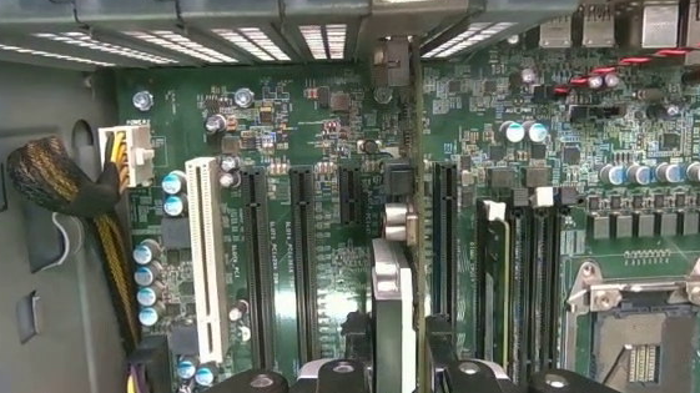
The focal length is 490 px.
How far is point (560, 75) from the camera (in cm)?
21.3
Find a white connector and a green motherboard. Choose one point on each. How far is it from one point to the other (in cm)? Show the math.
White connector: pixel (139, 134), depth ≈ 19.3 cm
Green motherboard: pixel (547, 212), depth ≈ 21.0 cm
Gap across the image ≈ 17.0 cm
Depth gap = 21.0 - 19.3 = 1.7 cm
Straight-line distance = √(gap across the image² + depth gap²) = √(17.0² + 1.7²) = 17.1 cm
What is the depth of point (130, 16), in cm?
9.9
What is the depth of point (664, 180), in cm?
21.8
